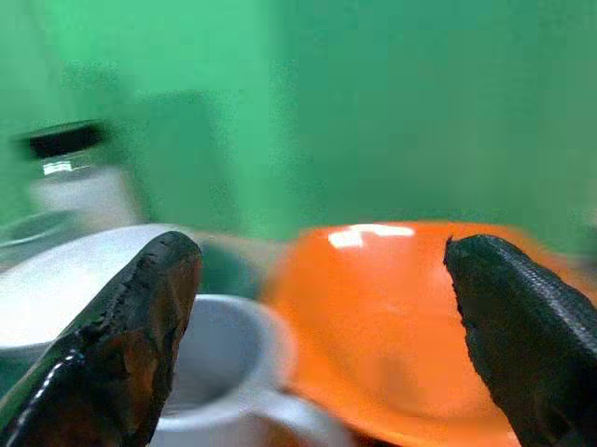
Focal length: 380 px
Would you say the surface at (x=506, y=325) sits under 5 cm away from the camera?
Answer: no
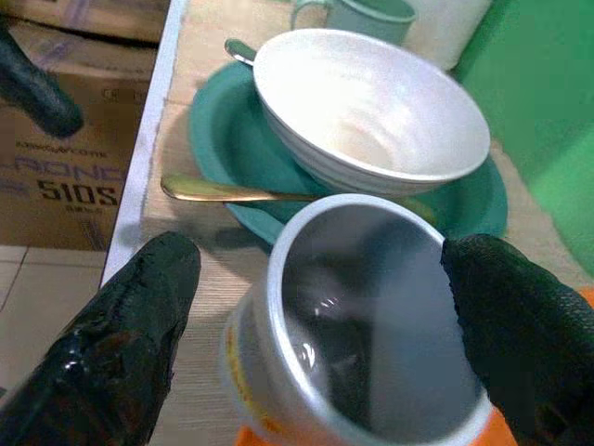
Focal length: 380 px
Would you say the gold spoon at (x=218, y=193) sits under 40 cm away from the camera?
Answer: yes
